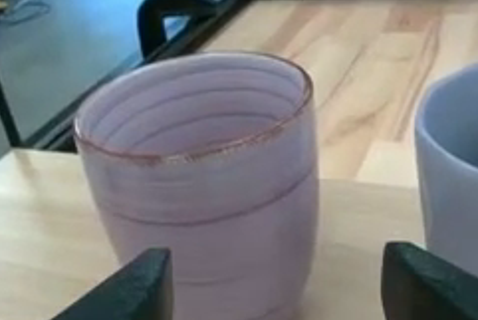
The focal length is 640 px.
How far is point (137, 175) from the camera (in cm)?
20.6
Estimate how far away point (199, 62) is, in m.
0.26
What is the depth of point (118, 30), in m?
3.54
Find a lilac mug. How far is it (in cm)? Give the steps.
Pixel: (193, 211)
Edges: (99, 213), (317, 196)
Span in the image = √((317 - 99)² + (213 - 196)²) = 219 px
Actual span ≈ 7.8 cm
Depth = focal length · actual span / span in the image = 640 · 7.8 / 219 = 22.8 cm
